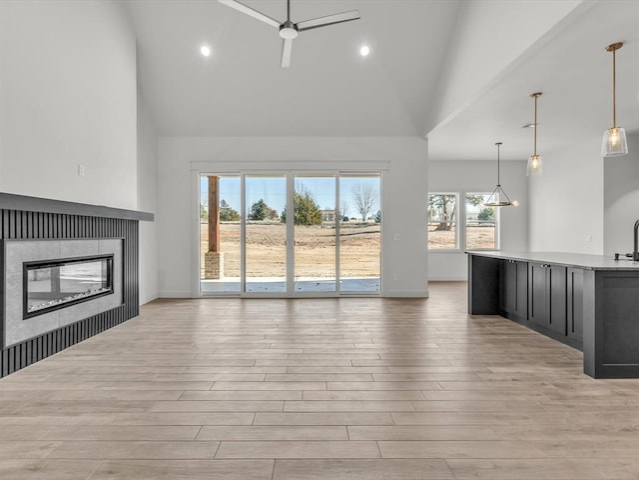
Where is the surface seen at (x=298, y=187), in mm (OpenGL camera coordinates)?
(-393, 959, -7254)

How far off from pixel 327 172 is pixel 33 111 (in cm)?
460

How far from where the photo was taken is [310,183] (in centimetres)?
728

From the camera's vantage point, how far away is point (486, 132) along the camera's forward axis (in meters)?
6.90

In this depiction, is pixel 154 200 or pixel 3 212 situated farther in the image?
pixel 154 200

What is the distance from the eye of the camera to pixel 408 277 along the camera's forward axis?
23.6ft

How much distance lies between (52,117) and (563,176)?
887 centimetres

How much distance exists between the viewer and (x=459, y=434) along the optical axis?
2227 mm

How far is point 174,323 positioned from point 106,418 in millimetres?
2686

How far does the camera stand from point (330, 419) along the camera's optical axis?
2.40m

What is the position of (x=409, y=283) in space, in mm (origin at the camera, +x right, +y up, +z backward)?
(1642, -789, -7207)

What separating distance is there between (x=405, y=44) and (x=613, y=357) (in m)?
4.76

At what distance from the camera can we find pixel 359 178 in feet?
24.1

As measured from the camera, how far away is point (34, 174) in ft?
11.6

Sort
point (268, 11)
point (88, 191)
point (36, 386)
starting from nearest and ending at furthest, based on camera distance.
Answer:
point (36, 386) < point (88, 191) < point (268, 11)

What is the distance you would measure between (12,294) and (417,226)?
587cm

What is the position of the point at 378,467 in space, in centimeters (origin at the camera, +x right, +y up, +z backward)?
(29, -110, -192)

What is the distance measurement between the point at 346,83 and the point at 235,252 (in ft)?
11.5

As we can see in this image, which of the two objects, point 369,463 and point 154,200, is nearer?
point 369,463

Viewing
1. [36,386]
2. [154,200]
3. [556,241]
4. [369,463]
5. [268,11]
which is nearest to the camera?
[369,463]

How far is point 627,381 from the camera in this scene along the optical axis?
304cm

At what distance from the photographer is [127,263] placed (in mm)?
5332

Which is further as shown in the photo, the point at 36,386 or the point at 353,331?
the point at 353,331
